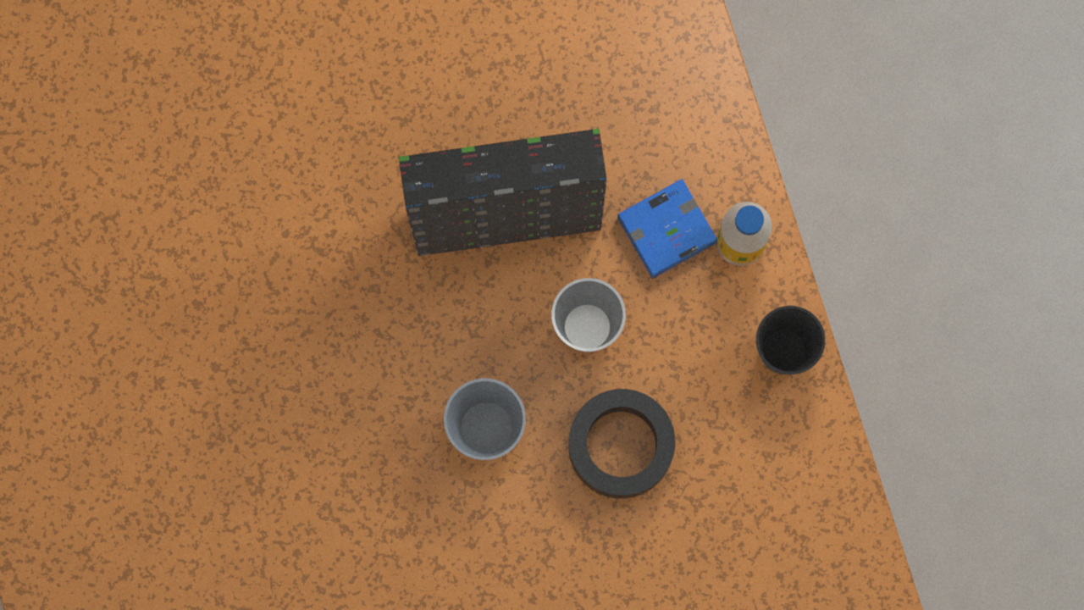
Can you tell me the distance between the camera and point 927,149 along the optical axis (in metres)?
3.792

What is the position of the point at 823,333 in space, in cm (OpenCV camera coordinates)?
(30.1, 3.0, 295.0)

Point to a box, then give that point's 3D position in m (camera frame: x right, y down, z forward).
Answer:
(505,191), at (-0.037, -0.113, 2.769)

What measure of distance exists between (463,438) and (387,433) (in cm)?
8.4

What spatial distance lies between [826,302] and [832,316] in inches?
0.80

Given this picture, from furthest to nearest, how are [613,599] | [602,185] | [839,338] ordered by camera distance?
[839,338] > [613,599] > [602,185]

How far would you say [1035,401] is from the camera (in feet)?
12.265

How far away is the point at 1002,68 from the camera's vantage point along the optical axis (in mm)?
3809

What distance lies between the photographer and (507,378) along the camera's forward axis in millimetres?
3029

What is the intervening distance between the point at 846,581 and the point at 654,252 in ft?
1.359

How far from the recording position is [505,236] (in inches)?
118.40

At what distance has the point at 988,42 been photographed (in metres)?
3.815

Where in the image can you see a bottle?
(743, 233)

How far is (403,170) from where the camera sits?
2.773m

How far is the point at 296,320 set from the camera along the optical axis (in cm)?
303.9

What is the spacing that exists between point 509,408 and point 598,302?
152 millimetres

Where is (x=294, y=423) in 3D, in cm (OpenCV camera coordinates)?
(-27.1, 12.9, 302.2)

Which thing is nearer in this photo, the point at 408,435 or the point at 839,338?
the point at 408,435

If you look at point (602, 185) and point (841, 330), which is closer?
point (602, 185)
